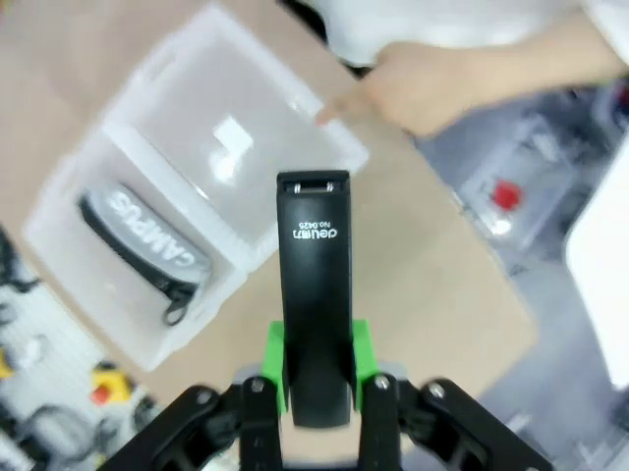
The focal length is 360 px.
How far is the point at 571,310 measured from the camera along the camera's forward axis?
66.04 inches

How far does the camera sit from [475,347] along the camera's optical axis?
23.08 inches

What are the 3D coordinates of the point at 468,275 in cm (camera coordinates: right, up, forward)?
(25.3, -5.7, 55.7)

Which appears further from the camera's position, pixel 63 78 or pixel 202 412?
pixel 63 78

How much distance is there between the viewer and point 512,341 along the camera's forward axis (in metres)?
0.595

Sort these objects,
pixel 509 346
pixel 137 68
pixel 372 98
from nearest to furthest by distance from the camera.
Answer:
pixel 372 98, pixel 137 68, pixel 509 346

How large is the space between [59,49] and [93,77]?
0.103 meters

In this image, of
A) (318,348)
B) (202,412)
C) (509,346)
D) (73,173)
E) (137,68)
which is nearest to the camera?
(202,412)

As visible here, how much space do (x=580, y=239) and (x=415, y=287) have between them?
37.4 cm

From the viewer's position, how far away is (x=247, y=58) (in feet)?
1.507

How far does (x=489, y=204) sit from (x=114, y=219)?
58.47 inches

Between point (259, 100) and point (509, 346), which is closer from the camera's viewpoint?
point (259, 100)

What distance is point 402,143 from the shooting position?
1.662ft

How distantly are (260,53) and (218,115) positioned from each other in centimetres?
11.3

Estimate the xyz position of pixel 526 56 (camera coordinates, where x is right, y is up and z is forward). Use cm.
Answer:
(19.2, 16.9, 25.5)

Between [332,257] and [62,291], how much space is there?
22.82 inches

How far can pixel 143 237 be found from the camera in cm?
44.8

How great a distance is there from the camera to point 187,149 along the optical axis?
0.477m

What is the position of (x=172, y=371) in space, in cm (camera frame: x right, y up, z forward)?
(-24.1, -21.9, 53.9)

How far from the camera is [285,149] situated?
49.2cm

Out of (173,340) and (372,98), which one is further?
(173,340)

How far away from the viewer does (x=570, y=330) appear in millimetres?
1706

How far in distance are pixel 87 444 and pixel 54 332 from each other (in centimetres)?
32.8
